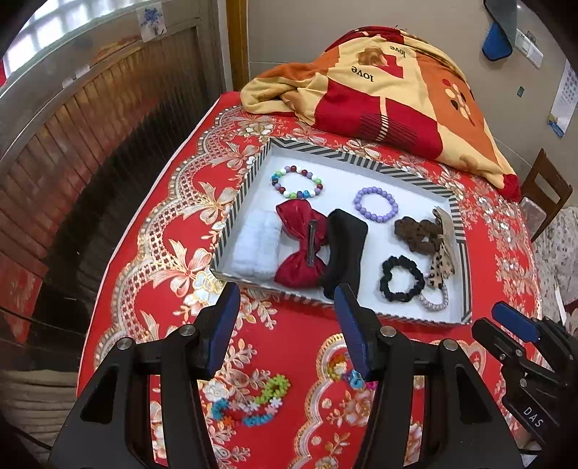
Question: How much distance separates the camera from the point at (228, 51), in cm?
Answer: 50.5

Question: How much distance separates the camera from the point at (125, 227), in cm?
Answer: 38.8

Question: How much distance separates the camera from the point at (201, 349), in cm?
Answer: 7.1

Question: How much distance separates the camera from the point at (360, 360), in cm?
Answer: 7.1

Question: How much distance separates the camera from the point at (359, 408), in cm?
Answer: 18.5

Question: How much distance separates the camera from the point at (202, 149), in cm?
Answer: 36.0

